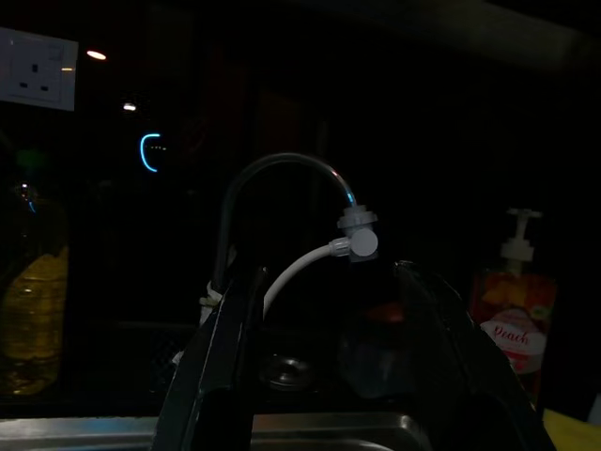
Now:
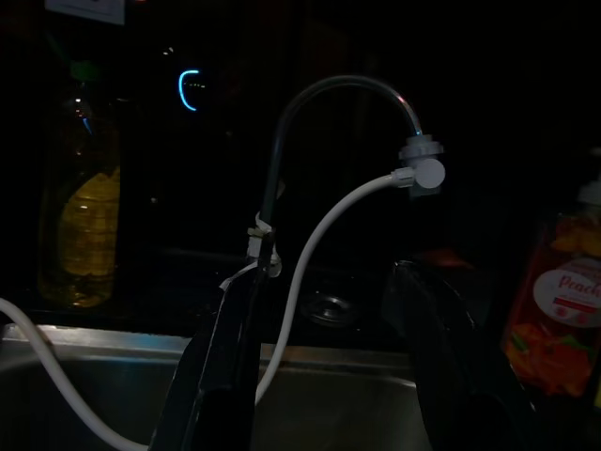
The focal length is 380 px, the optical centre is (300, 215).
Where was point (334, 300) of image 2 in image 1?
[291, 361]
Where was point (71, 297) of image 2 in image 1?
[12, 385]
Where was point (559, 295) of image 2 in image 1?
hidden
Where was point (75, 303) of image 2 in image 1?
[16, 390]
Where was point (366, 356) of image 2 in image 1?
[323, 419]
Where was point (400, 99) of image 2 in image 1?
[335, 173]
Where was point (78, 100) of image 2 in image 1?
[24, 185]
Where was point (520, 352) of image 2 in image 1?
hidden
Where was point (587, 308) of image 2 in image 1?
[520, 356]
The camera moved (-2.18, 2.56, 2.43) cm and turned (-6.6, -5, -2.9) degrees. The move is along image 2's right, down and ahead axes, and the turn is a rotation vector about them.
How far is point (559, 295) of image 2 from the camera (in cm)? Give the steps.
In image 1: hidden, so can't triangulate
Depth by eye: about 40.4 cm
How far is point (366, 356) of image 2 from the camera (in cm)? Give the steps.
In image 1: (323, 419)
Lens distortion: small
Corrected for the turn = (323, 419) rotated by (6.6, 5, 2.9) degrees = (346, 369)
Shift in x = 346 - 366 = -20 px
Pixels from centre = 346 - 300 = 46 px
Depth = (focal length * move right - pixels from centre * move ahead) / shift = (380 * (-2.18) - 46 * 2.43) / (-20) = (-828.4 - 111.78) / (-20) = -940.18 / (-20) = 47.0 cm
